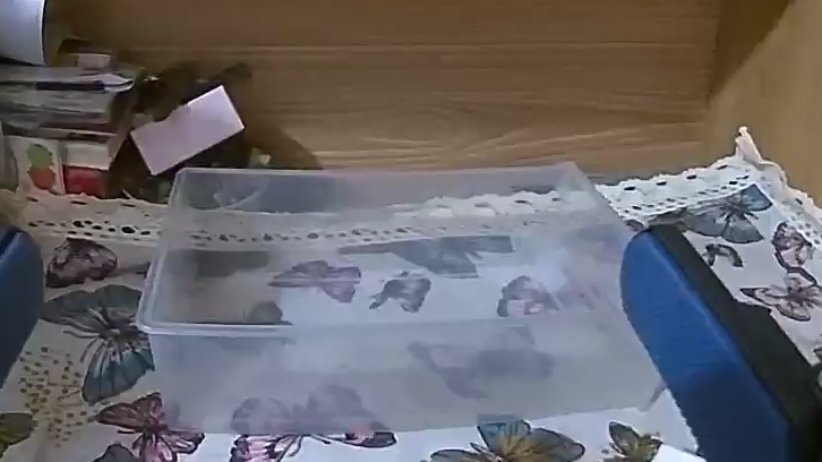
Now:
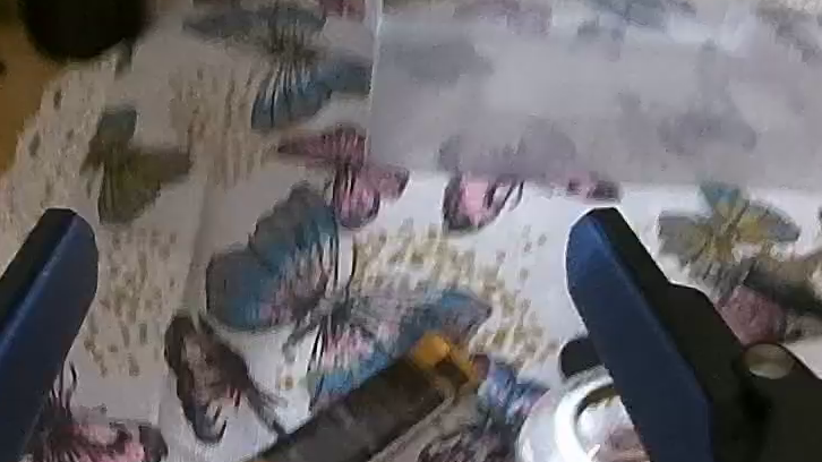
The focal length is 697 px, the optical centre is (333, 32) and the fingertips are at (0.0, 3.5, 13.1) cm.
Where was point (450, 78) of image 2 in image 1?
[254, 349]
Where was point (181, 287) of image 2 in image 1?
out of view
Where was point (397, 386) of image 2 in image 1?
out of view
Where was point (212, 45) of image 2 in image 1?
[54, 326]
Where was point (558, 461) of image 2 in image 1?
out of view
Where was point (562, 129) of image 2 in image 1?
[350, 385]
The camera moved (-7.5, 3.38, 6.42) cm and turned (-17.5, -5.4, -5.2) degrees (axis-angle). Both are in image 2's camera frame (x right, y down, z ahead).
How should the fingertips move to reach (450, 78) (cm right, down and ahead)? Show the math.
In image 1: (254, 349)
Lens distortion: too large to triangulate
Estimated depth ≈ 24.7 cm
Right of the camera = (x - centre x) × depth / focal length = (450 - 333) × 24.7 / 697 = 4.1 cm
Down from the camera = (y - centre y) × depth / focal length = (78 - 32) × 24.7 / 697 = 1.6 cm
Offset = (right, down, depth) - fingertips = (4.1, 1.6, 24.7) - (0.0, 3.5, 13.1) = (4.1, -1.9, 11.6) cm
Would closing now pinch that exact spot? no
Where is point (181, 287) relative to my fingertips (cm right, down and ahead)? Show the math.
In image 1: out of view, so can't triangulate
Estimated depth ≈ 21.9 cm
Right of the camera ≈ -5.1 cm
Down from the camera ≈ 8.5 cm
Offset = (right, down, depth) - fingertips = (-5.1, 8.5, 21.9) - (0.0, 3.5, 13.1) = (-5.1, 5.0, 8.8) cm
Would closing now pinch that exact spot? no
